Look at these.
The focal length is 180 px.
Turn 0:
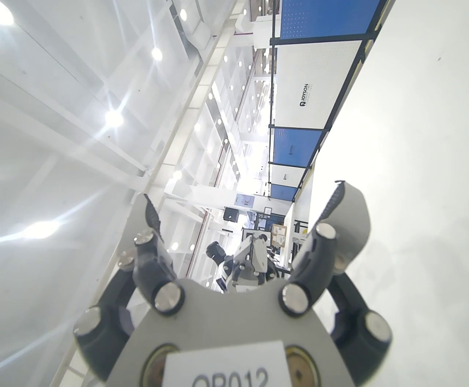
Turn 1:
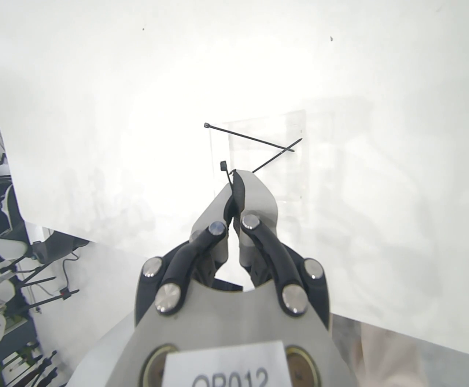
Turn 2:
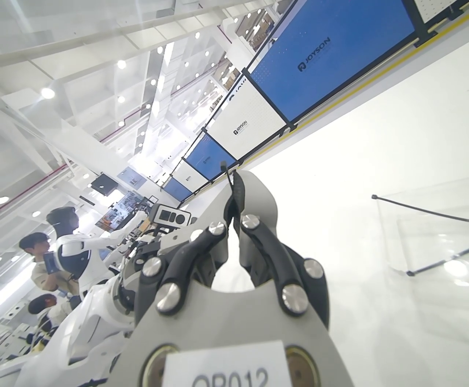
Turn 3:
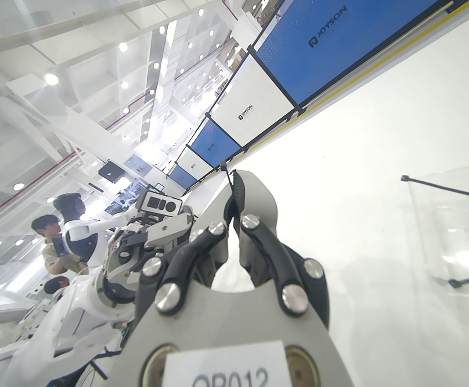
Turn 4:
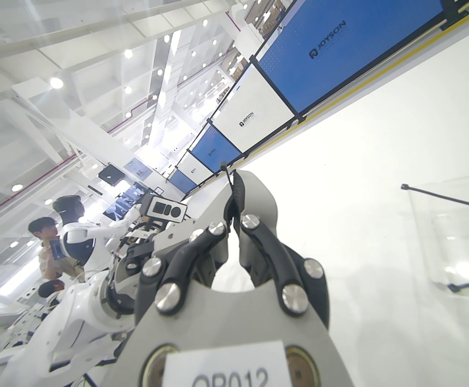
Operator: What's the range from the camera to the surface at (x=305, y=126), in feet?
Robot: roughly 7.1 ft
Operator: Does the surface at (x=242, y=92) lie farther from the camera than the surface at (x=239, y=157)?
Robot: no
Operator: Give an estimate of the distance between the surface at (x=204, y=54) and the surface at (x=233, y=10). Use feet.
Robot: roughly 6.9 ft
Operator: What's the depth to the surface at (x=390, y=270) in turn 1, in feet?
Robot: roughly 0.5 ft
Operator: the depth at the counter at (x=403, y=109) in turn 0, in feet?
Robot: roughly 0.7 ft
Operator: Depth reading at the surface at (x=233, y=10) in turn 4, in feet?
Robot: roughly 22.3 ft
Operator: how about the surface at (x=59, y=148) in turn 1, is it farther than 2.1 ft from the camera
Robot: no
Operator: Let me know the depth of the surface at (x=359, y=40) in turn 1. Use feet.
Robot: roughly 0.5 ft
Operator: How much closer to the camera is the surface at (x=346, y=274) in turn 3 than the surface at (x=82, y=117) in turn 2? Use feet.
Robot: 18.3 ft
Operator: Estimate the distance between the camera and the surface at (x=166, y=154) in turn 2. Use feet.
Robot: roughly 22.8 ft
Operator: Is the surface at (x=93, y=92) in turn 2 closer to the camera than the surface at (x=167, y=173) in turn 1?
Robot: no
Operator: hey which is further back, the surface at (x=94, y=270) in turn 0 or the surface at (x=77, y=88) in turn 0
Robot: the surface at (x=94, y=270) in turn 0
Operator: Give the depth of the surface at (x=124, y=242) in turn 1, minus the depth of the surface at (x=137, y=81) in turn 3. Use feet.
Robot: -19.7 ft
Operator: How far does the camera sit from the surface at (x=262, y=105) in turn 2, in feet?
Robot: roughly 8.0 ft
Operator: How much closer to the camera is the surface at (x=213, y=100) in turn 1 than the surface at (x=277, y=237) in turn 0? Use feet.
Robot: 4.9 ft
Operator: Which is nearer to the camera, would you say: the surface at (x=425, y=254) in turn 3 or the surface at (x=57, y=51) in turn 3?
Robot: the surface at (x=425, y=254) in turn 3
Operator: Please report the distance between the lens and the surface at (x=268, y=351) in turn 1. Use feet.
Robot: roughly 0.2 ft
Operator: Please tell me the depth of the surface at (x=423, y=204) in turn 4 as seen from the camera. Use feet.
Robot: roughly 0.6 ft
